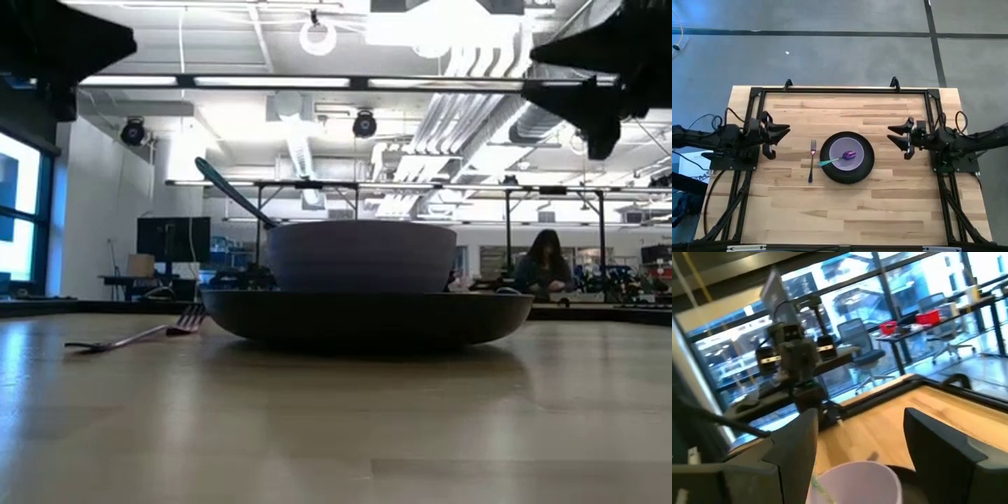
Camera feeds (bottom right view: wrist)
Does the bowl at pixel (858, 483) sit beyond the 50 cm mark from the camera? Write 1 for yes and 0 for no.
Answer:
0
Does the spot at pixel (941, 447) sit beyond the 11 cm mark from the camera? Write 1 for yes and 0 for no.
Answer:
0
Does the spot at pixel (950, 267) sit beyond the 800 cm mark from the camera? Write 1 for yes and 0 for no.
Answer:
0
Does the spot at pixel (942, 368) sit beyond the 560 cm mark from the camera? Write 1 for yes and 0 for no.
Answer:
0
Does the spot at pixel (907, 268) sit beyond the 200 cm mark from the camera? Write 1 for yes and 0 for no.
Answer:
1
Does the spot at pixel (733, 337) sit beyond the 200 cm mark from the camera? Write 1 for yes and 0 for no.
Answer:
1
